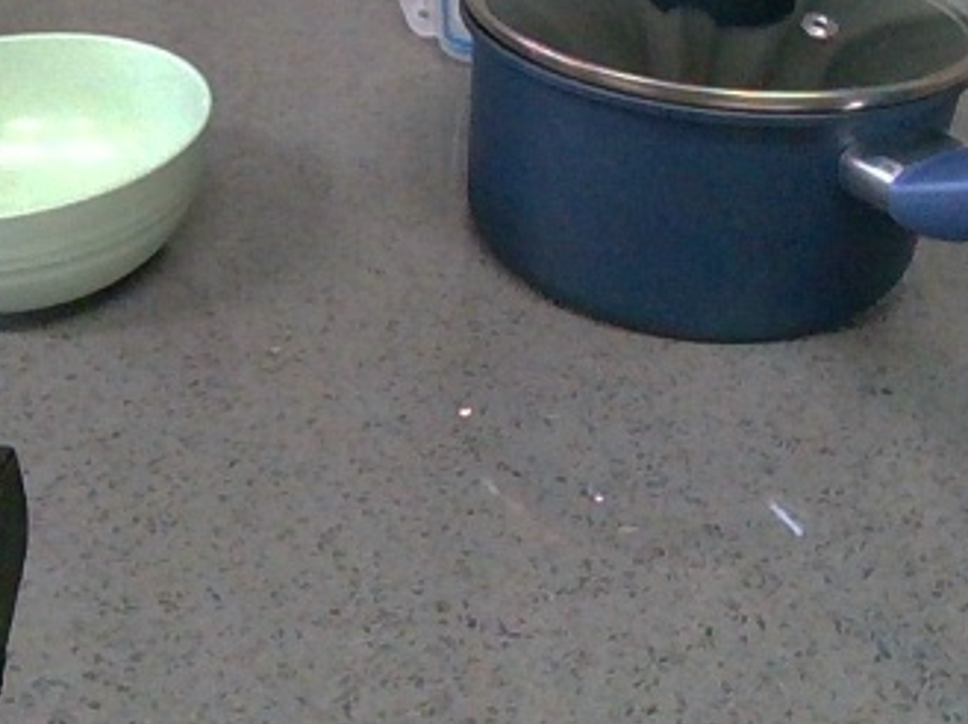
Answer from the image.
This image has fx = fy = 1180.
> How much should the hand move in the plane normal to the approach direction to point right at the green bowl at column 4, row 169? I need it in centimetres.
Left 14.8 centimeters, then down 13.0 centimeters
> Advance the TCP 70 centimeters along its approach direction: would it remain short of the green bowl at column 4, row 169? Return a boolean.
False
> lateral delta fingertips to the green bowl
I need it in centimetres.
Left 14.8 centimeters
